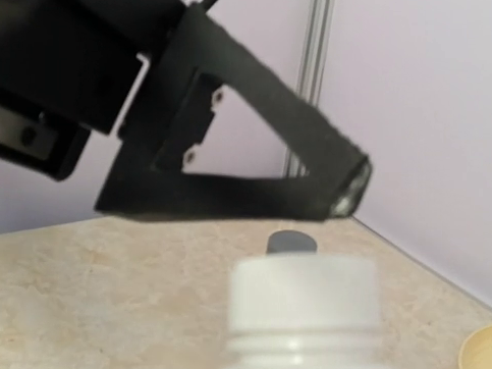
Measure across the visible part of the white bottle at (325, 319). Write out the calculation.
True span ≈ 2.6 cm
Edge pixels: (228, 319), (380, 319)
Apparent span = 380 - 228 = 152 px
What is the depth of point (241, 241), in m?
0.72
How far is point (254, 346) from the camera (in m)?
0.08
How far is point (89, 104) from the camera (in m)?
0.14
